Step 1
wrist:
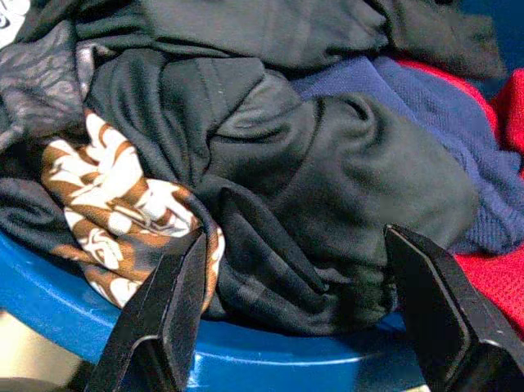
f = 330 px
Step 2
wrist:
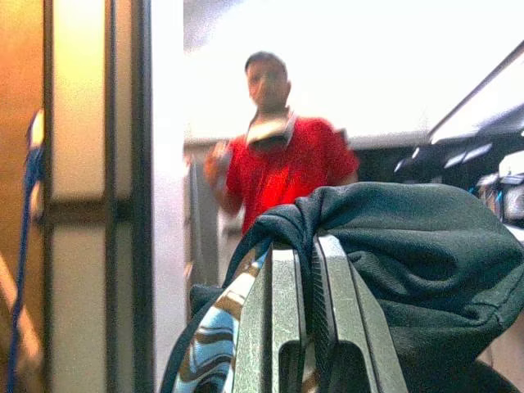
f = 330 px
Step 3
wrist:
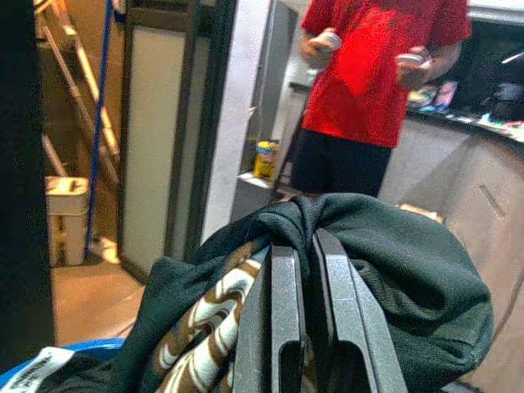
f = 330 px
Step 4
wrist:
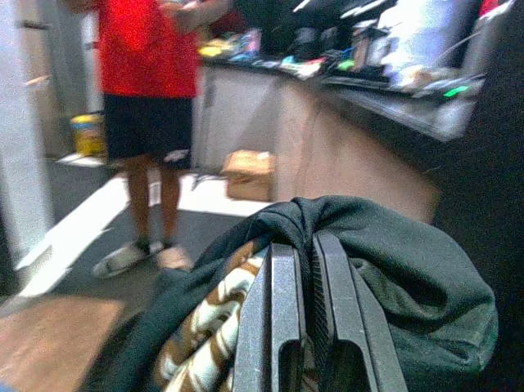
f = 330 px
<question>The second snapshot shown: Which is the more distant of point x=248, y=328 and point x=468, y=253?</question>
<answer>Looks like point x=468, y=253.</answer>
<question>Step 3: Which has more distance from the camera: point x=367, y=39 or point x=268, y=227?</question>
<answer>Point x=367, y=39.</answer>
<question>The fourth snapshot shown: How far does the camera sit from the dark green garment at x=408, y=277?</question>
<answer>That's 4.0 in.</answer>
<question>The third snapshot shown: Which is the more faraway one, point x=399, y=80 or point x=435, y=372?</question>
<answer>Point x=399, y=80 is further.</answer>
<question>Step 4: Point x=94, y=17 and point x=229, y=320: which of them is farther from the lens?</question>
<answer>The farther one is point x=94, y=17.</answer>
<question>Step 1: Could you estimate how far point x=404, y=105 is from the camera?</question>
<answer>Estimated at 5.7 in.</answer>
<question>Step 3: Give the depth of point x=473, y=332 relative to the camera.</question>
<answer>Roughly 4.0 in.</answer>
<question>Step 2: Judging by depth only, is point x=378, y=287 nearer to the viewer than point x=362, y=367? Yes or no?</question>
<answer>no</answer>
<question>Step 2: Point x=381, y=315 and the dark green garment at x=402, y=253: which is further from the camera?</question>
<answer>The dark green garment at x=402, y=253 is deeper.</answer>
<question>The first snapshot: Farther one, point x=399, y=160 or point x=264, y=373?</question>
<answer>Point x=399, y=160, I'd say.</answer>
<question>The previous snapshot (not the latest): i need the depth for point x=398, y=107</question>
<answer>39.7 in.</answer>
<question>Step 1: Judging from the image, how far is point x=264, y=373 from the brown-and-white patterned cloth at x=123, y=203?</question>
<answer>3.1 in or so.</answer>
